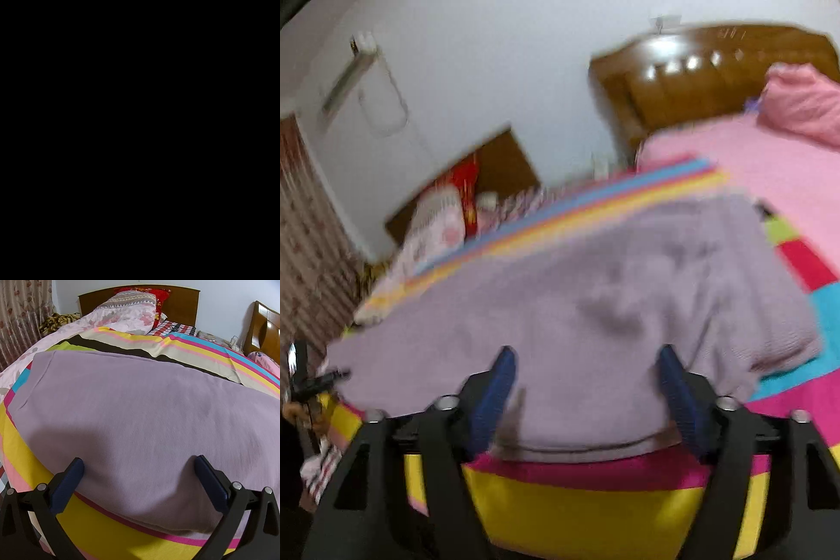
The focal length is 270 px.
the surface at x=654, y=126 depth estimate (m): 1.165
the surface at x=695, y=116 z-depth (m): 1.069
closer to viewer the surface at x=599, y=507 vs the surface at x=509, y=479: surface at x=599, y=507
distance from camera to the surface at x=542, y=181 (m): 1.650
